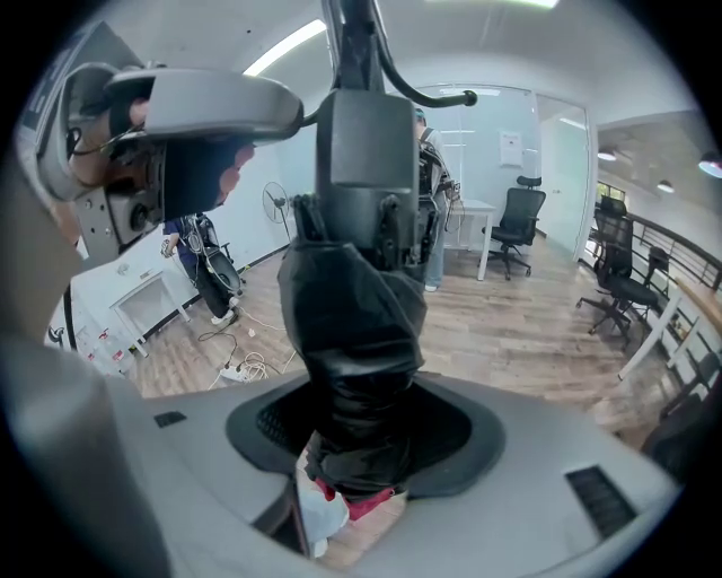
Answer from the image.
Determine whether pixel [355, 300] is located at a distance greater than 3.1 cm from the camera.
yes
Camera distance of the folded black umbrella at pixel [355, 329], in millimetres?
about 68 mm
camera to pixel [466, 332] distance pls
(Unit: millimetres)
about 1161 mm
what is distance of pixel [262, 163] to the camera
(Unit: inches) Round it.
about 104 in
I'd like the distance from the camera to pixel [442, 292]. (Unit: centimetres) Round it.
about 159 cm
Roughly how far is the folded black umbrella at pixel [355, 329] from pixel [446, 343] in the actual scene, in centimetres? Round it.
about 129 cm
